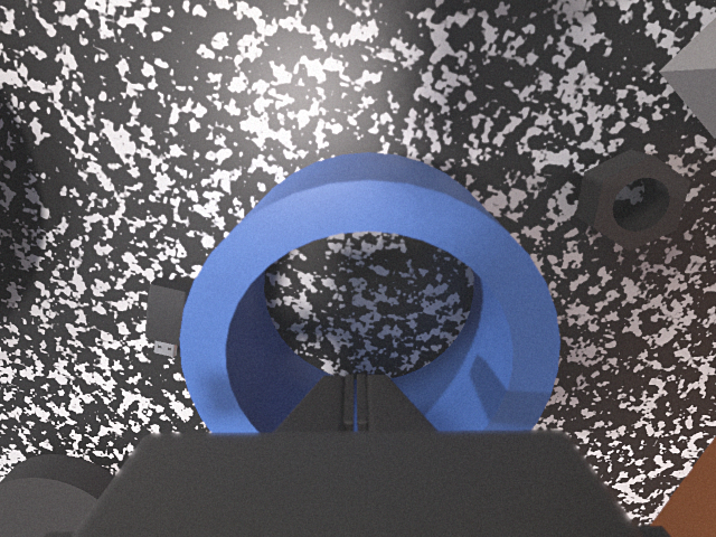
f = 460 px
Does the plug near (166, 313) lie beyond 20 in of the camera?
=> No
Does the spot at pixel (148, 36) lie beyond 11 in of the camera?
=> No
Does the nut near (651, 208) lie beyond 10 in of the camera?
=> No
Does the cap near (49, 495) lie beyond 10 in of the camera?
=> No
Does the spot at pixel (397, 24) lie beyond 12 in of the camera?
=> No
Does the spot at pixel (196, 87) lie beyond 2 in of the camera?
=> Yes
